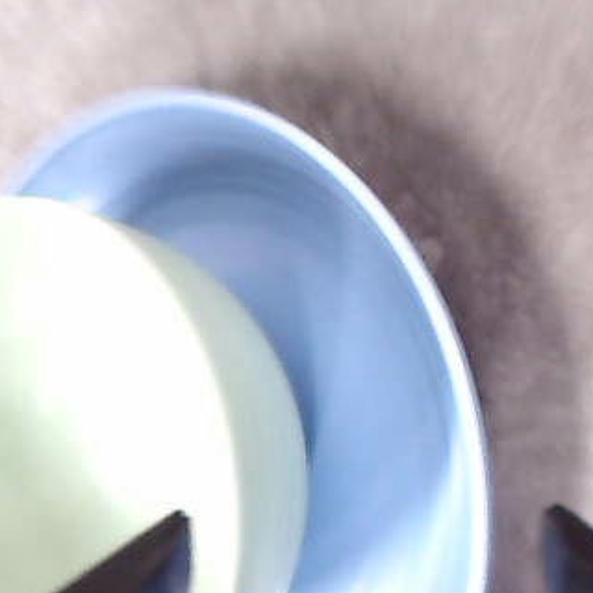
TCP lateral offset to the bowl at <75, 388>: left 8.7 cm
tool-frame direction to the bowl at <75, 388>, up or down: down
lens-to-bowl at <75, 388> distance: 25.2 cm
